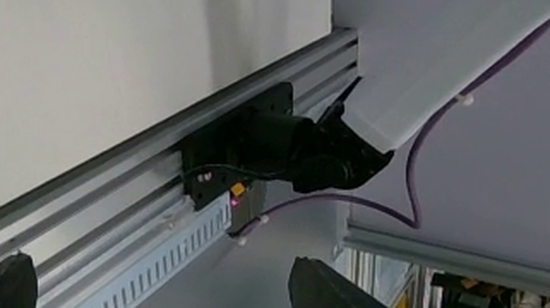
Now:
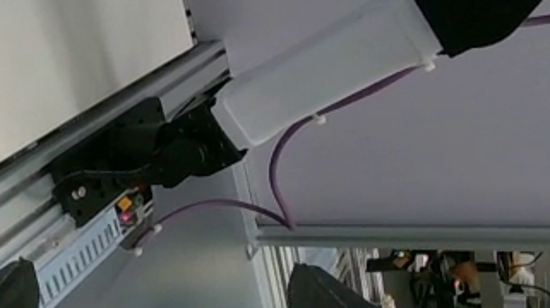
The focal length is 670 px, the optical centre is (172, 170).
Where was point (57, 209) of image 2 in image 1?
[179, 189]
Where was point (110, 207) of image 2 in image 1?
[226, 193]
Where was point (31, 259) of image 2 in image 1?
[147, 236]
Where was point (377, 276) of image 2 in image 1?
[438, 291]
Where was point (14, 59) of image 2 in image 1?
[171, 25]
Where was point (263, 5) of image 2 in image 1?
[411, 2]
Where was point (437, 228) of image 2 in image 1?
[540, 270]
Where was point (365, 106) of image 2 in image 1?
[496, 130]
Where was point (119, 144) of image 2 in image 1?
[250, 130]
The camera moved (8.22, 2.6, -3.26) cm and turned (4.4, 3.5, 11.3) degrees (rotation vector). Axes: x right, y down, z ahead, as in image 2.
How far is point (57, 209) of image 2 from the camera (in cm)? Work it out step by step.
Same point in image 1: (179, 189)
Lens distortion: small
With the camera's turn undone = (179, 189) rotated by (-4.4, -3.5, -11.3) degrees = (147, 243)
Parallax in x = 147 - 57 = 90 px
Pixels from centre = 147 - 172 = -25 px
Depth = (focal length * move right - pixels from centre * move ahead) / parallax = (670 * 8.22 - (-25) * (-3.26)) / 90 = (5507.4 - 81.5) / 90 = 5425.9 / 90 = 60.3 cm
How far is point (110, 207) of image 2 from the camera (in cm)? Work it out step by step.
Same point in image 1: (226, 193)
Lens distortion: small
With the camera's turn undone = (226, 193) rotated by (-4.4, -3.5, -11.3) degrees = (194, 237)
Parallax in x = 194 - 110 = 84 px
Pixels from centre = 194 - 172 = 22 px
Depth = (focal length * move right - pixels from centre * move ahead) / parallax = (670 * 8.22 - 22 * (-3.26)) / 84 = (5507.4 - (-71.72)) / 84 = 5579.12 / 84 = 66.4 cm
